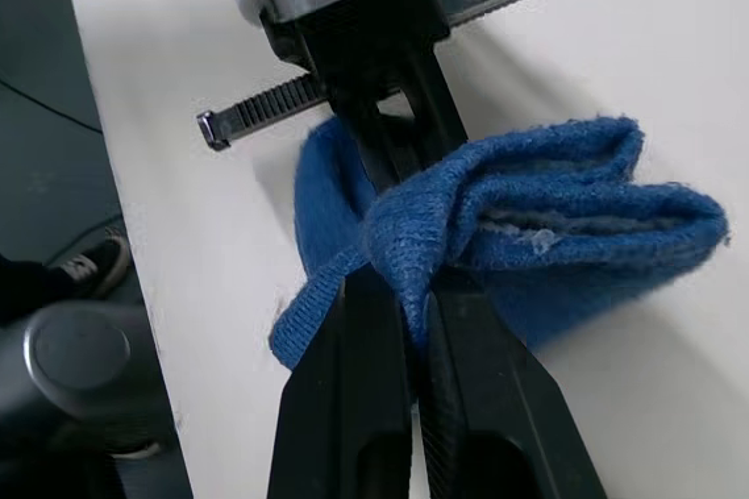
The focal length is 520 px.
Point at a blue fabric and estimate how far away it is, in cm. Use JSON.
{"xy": [537, 210], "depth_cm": 9.7}
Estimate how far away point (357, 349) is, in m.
0.07
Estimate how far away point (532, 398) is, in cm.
6.3
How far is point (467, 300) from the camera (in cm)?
7.5
